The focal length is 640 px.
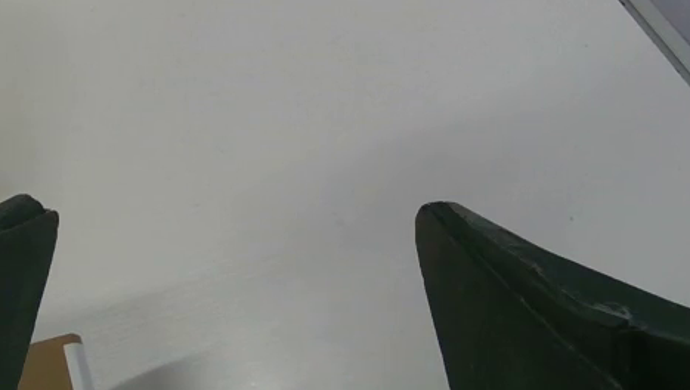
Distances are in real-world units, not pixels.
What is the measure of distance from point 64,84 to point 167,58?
7.7cm

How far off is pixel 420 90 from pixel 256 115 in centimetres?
10.1

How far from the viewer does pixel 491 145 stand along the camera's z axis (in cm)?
37.5

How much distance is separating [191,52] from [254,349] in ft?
0.662

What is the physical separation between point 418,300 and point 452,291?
214 mm

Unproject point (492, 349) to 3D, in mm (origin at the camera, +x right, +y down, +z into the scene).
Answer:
(24, 25, 114)

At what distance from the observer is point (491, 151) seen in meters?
0.373

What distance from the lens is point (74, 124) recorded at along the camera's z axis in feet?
1.322

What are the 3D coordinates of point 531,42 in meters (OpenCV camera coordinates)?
(0.111, -0.093, 0.399)

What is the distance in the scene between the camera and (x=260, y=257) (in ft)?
1.177

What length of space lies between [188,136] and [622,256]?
0.815 ft

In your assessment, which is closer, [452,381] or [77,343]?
[452,381]

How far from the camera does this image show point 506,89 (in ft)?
1.274

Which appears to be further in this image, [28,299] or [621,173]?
[621,173]

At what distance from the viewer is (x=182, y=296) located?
0.353 m

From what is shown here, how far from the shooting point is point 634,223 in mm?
352

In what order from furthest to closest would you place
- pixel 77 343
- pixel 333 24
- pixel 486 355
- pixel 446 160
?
pixel 333 24 → pixel 446 160 → pixel 77 343 → pixel 486 355

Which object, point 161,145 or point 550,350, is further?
point 161,145

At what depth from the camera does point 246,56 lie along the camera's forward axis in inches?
16.24

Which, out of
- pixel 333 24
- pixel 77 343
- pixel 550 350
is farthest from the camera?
pixel 333 24

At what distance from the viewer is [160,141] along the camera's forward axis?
0.393 metres

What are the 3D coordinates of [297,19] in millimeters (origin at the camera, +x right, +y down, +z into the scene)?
(-32, -118, 421)

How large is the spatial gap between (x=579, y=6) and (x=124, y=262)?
0.315 m
